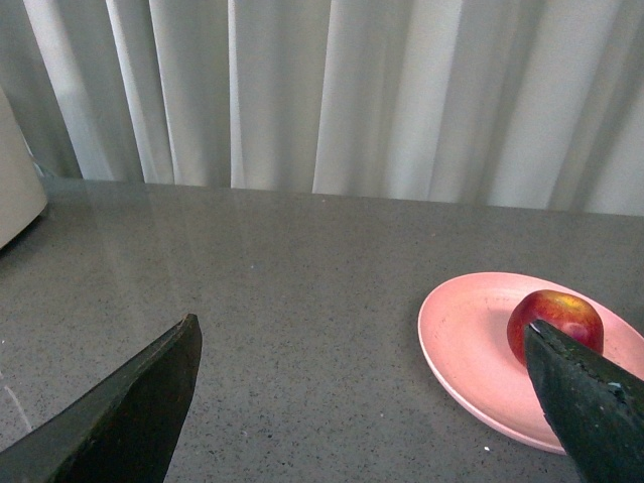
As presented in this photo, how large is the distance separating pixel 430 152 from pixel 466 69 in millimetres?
134

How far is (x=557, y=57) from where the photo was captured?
0.582 meters

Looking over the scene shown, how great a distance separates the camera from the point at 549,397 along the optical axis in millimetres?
89

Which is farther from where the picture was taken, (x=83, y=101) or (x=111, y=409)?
(x=83, y=101)

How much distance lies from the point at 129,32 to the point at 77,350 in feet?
1.556

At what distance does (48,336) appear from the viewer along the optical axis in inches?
16.90

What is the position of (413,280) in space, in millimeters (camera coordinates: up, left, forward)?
(-51, -118, 517)

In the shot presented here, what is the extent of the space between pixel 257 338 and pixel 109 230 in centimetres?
35.8

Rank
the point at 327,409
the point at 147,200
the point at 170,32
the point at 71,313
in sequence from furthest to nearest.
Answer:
the point at 147,200 → the point at 170,32 → the point at 71,313 → the point at 327,409

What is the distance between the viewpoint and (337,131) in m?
0.666

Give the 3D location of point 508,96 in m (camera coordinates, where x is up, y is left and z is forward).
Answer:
(0.229, -0.294, 0.632)

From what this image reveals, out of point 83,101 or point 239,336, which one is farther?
point 83,101

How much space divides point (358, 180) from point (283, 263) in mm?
259

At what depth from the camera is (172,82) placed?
2.112ft

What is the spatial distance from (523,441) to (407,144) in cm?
48.7

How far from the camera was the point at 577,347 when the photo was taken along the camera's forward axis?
85 millimetres

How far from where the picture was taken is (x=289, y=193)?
0.761 m

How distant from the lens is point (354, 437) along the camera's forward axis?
0.330 metres

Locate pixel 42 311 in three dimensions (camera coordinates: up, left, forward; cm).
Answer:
(-8.1, 32.6, 46.5)

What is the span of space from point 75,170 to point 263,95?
45.1 cm

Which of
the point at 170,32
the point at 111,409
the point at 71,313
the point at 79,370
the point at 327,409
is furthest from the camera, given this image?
the point at 170,32

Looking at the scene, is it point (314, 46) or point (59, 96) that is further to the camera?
point (59, 96)

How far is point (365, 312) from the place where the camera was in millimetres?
464
